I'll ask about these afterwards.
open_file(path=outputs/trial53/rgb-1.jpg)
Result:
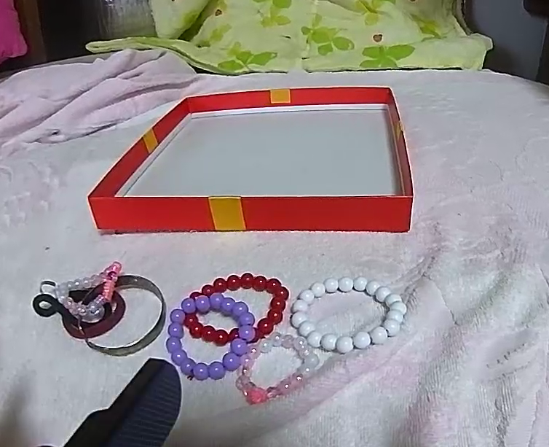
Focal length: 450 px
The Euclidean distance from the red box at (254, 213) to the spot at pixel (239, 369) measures 0.13 m.
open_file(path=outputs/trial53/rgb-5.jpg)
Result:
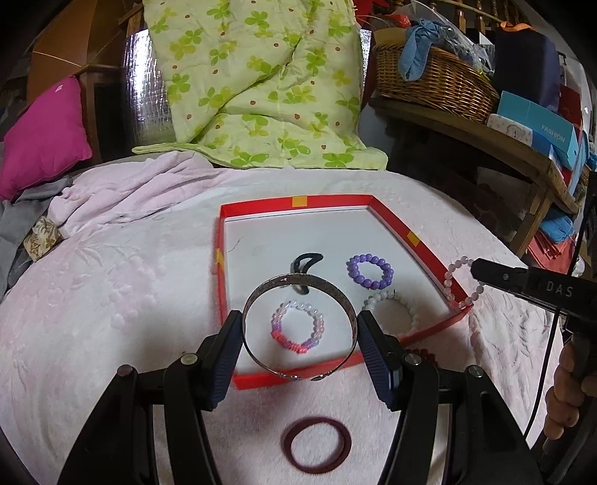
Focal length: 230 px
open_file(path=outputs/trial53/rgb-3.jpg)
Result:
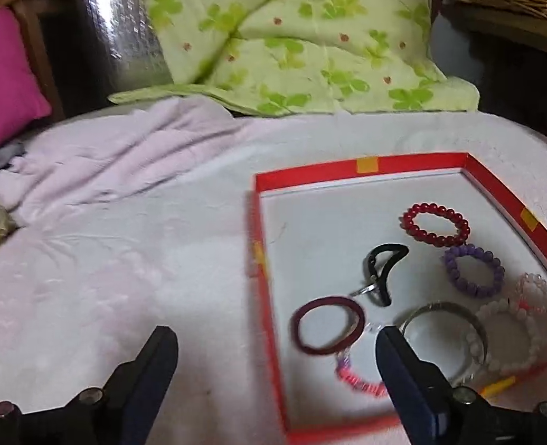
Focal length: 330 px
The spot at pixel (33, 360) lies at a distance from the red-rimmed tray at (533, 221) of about 0.49 m.
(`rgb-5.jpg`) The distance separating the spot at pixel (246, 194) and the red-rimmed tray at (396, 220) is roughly 0.29 m.
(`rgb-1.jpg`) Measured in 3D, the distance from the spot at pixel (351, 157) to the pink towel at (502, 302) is 0.22 m.
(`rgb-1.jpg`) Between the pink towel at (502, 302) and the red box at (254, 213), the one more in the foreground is the pink towel.
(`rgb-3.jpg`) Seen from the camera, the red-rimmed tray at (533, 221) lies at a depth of 0.24 m.
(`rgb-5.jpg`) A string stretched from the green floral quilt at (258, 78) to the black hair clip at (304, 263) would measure 0.74 m.
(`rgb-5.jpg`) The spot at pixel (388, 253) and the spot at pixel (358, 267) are 0.07 m apart.
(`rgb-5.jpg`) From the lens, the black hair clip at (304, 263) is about 0.28 m away.
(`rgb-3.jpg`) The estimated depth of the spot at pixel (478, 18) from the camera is 0.59 m.
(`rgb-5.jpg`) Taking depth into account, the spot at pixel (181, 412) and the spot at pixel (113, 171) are 0.61 m apart.
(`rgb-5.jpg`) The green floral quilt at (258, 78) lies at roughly 0.63 m from the camera.
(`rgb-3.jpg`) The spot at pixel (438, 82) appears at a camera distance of 0.63 m.
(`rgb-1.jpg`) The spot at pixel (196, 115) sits 0.57 m from the camera.
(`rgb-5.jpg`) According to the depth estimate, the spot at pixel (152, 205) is 0.40 m from the camera.
